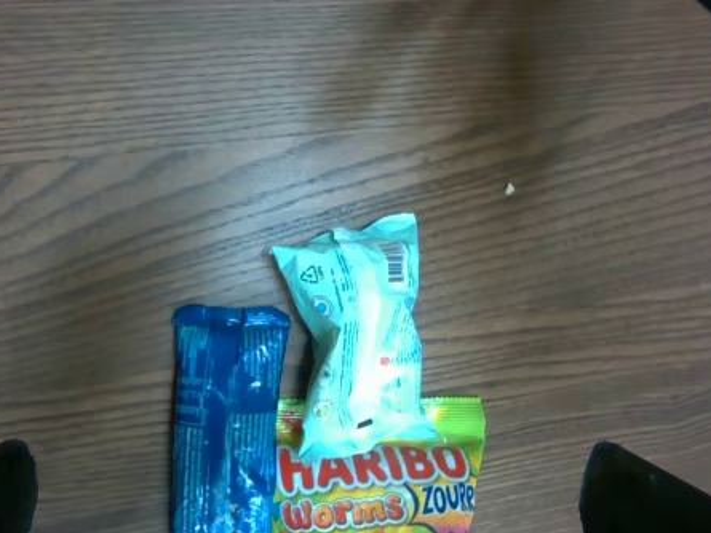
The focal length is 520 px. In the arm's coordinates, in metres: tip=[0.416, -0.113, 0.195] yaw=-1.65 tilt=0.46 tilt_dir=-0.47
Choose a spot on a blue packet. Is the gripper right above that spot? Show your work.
Blue packet: pixel (232, 337)
Where the gripper would land: (234, 341)
Error right in the image ≈ -0.001 m
Error up in the image ≈ 0.002 m
Image right, in the arm's axes = (cos(yaw), sin(yaw)) = (cos(-1.65), sin(-1.65)) = (-0.079, -0.997)
Image up, in the arm's axes = (-sin(yaw), cos(yaw)) = (0.997, -0.079)
Move = error right × image right + error up × image up = -0.001 × (-0.079, -0.997) + 0.002 × (0.997, -0.079) = (0.002, 0.001) m
New position = tip + move = (0.416, -0.113) + (0.002, 0.001) = (0.418, -0.112) m
Distance to move = √(0.002² + 0.001²) = 0.002 m
Lined up (within 0.02 m)? 0.002 < 0.02, so yes
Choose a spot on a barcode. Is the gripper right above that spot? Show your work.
Barcode: pixel (392, 249)
Where the gripper would land: (234, 341)
Error right in the image ≈ 0.082 m
Error up in the image ≈ 0.050 m
Image right, in the arm's axes = (cos(yaw), sin(yaw)) = (cos(-1.65), sin(-1.65)) = (-0.079, -0.997)
Image up, in the arm's axes = (-sin(yaw), cos(yaw)) = (0.997, -0.079)
Move = error right × image right + error up × image up = 0.082 × (-0.079, -0.997) + 0.050 × (0.997, -0.079) = (0.043, -0.086) m
New position = tip + move = (0.416, -0.113) + (0.043, -0.086) = (0.459, -0.199) m
Distance to move = √(0.043² + (-0.086)²) = 0.096 m
Lined up (within 0.02 m)? 0.096 ≥ 0.02, so no
